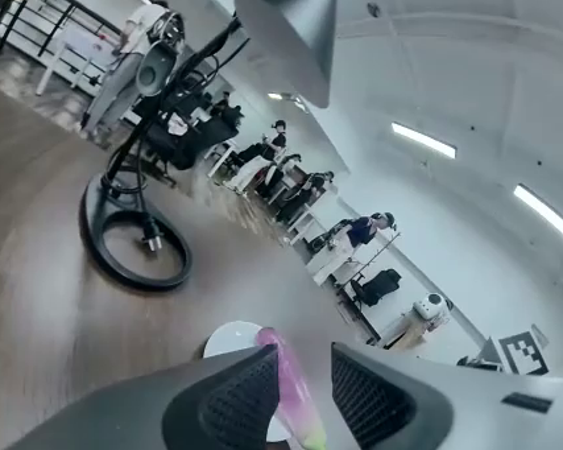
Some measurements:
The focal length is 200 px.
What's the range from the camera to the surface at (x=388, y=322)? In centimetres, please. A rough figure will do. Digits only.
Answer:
305
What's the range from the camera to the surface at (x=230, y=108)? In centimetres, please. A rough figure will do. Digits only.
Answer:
202
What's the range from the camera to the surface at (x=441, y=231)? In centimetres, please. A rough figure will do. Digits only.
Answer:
305
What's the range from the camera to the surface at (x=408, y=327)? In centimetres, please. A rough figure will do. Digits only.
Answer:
266
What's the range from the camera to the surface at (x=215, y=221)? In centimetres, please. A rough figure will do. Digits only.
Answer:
49
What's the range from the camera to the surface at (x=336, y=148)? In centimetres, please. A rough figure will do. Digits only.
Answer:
432
